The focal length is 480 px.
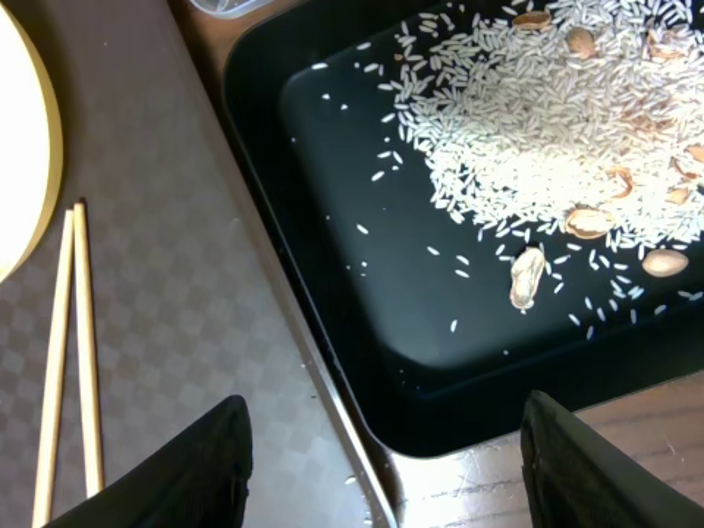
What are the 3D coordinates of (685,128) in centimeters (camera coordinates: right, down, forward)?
(14.0, -5.7, 19.1)

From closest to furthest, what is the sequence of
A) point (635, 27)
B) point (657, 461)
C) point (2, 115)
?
point (635, 27) < point (657, 461) < point (2, 115)

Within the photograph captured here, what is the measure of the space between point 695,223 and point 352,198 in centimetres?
15.3

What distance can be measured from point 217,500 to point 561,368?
0.575 ft

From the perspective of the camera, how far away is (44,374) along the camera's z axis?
10.50 inches

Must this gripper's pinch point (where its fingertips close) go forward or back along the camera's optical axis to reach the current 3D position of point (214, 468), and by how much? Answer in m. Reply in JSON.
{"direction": "back", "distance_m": 0.017}

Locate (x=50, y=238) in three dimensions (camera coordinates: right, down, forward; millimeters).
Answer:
(-156, -13, 253)

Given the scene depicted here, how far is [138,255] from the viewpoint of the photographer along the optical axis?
0.247m

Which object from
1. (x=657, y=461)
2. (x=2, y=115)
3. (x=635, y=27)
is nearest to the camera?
(x=635, y=27)

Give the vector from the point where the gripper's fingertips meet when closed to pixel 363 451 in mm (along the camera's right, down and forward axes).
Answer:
(1, 60, 145)

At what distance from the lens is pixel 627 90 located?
0.193m

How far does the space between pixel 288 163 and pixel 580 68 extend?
13.5cm

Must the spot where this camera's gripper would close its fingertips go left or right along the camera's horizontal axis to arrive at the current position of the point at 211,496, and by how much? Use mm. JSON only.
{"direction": "left", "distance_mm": 27}

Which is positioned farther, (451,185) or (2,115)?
(2,115)

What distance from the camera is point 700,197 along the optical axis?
0.644ft

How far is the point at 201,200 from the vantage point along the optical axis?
236mm

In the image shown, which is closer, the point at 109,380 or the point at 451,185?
the point at 451,185

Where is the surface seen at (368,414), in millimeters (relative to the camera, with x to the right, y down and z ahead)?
(8, 65, 205)

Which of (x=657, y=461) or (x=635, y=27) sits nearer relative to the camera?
(x=635, y=27)

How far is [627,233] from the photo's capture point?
20.5cm

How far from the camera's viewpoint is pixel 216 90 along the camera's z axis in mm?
226

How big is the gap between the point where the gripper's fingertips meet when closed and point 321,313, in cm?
12.8

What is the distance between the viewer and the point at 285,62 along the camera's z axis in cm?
21.1

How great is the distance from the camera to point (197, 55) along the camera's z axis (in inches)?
8.87

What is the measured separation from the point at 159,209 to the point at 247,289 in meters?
0.059

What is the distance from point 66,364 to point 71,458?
0.055 m

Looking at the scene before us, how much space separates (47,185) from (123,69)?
0.218ft
